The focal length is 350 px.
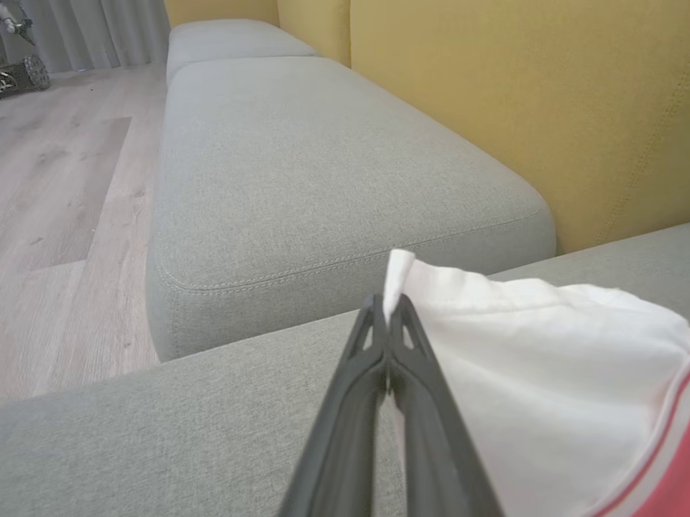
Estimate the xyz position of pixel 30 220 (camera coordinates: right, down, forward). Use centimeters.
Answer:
(-94.4, -11.5, 113.7)

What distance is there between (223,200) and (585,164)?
506 mm

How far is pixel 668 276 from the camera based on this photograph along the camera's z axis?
297 millimetres

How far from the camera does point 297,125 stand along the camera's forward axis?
25.14 inches

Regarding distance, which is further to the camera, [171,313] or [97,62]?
[97,62]

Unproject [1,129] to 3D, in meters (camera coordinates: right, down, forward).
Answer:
(-1.643, -0.618, 1.806)

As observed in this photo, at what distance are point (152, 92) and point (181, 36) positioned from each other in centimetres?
71.4

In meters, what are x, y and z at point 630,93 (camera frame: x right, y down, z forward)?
(0.358, -0.210, 0.402)

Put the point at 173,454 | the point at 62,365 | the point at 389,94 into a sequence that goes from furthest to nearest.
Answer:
the point at 389,94 > the point at 62,365 > the point at 173,454

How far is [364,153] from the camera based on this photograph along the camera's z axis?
540 millimetres

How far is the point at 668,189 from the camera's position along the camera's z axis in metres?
0.438

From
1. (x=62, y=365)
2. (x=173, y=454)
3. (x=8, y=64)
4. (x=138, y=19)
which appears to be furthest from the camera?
(x=138, y=19)

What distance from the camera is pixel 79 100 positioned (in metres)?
2.168

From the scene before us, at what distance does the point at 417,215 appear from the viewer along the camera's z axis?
17.38 inches

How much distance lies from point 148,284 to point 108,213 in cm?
89.9

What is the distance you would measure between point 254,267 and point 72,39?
3.389 metres

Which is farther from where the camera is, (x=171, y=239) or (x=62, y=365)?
(x=62, y=365)

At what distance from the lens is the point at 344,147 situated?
21.87 inches

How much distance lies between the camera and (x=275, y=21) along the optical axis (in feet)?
7.259

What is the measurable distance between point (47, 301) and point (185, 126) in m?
0.543

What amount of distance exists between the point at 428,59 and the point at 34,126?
198.3 centimetres

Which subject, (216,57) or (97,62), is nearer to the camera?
(216,57)

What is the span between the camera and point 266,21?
2208 mm
